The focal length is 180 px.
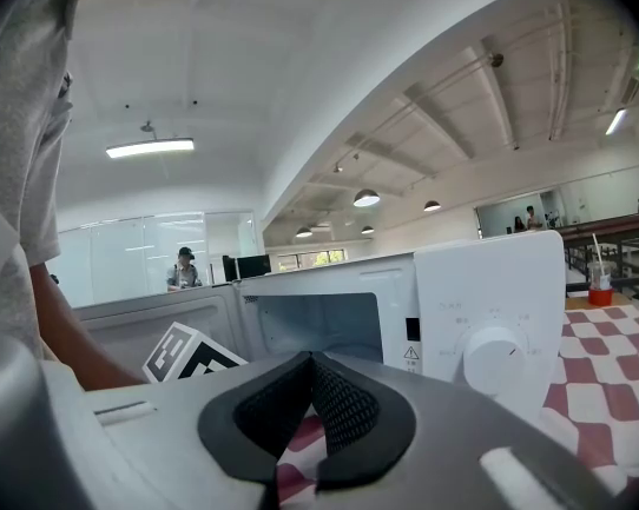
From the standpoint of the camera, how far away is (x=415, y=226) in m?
4.99

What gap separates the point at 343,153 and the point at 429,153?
7.812 ft

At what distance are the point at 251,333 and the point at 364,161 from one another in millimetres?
4400

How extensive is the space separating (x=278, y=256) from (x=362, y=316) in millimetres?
4547

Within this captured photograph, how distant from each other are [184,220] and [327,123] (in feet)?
9.43

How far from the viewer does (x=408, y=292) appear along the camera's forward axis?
0.496 ft

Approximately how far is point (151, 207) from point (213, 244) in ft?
4.44

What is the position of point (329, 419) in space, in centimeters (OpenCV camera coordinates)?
(0.6, 9.1, 7.7)

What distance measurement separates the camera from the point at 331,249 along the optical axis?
5313 mm

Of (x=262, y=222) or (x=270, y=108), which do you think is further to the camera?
(x=262, y=222)

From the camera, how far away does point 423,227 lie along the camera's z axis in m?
4.82

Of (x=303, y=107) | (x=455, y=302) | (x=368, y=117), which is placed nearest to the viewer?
(x=455, y=302)

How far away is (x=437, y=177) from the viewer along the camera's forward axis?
14.582 feet

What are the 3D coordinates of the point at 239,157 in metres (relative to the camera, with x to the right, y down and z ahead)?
(-1.624, -2.035, 3.243)

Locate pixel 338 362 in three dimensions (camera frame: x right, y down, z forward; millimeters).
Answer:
(11, 60, 90)

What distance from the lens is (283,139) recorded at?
235.0 cm

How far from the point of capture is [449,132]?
10.096 ft

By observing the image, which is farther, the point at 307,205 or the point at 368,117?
the point at 307,205

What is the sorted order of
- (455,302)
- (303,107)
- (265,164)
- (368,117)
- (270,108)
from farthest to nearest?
(265,164)
(270,108)
(303,107)
(368,117)
(455,302)

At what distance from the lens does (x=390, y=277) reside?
0.16m

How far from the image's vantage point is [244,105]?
2.21 meters

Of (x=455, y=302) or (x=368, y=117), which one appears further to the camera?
(x=368, y=117)

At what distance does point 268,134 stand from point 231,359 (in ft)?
11.66
